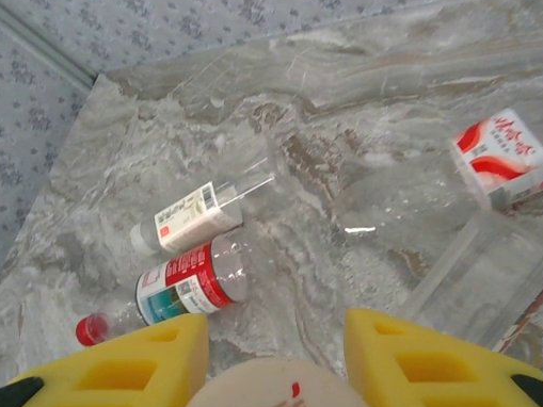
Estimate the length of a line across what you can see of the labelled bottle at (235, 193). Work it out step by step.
Actual size ≈ 18.3 cm
Edge pixels: (153, 255), (281, 159)
Apparent size = √((281 − 153)² + (255 − 159)²) = 160 px
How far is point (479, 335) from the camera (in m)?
0.255
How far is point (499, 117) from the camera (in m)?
0.310
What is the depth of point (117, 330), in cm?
47.0
